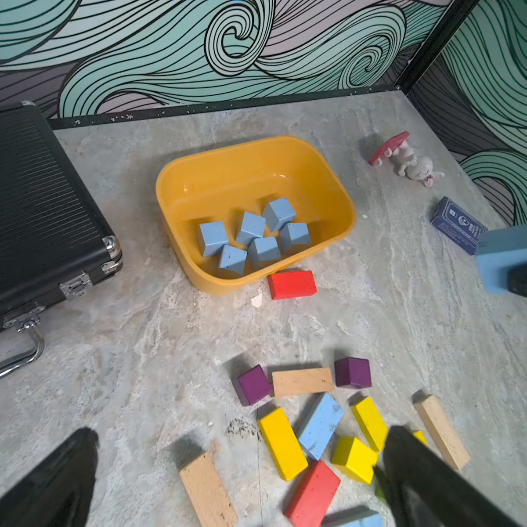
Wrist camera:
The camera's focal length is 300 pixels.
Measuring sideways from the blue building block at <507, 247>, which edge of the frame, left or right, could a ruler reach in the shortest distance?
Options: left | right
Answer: right
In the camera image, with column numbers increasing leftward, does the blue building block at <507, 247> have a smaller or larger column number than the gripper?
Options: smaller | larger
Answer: smaller
